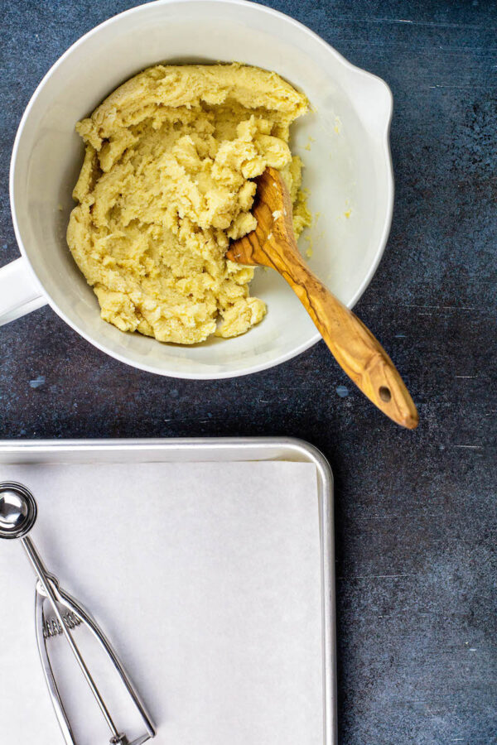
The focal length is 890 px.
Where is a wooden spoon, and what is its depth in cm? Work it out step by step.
Position in the image: (323, 301)
Edge pixels: (258, 180), (412, 428)
Span in the image = √((412 - 258)² + (428 - 180)²) = 292 px
Physical span ≈ 18.8 cm
Depth = focal length · physical span / span in the image = 890 · 18.8 / 292 = 57.3 cm
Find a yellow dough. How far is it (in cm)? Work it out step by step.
Position in the image: (179, 196)
Edge pixels: (142, 333), (219, 64)
Span in the image = √((219 - 142)² + (333 - 64)²) = 280 px
Physical span ≈ 20.5 cm
Depth = focal length · physical span / span in the image = 890 · 20.5 / 280 = 65.2 cm
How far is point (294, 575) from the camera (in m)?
0.74
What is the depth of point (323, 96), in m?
0.64
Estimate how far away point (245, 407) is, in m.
0.74
